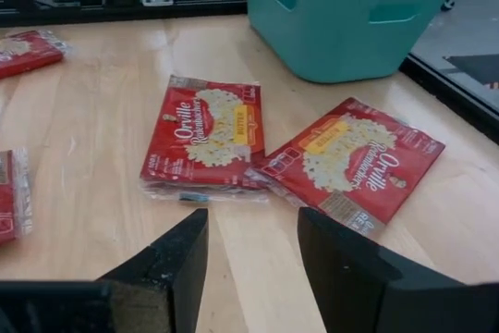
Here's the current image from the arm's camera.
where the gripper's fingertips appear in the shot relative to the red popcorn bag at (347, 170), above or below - Below.
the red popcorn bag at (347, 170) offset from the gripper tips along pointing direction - 14.0 centimetres.
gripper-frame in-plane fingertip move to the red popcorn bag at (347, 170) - 9.5 centimetres to the right / 3.5 centimetres down.
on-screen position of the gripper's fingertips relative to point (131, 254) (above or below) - Above.
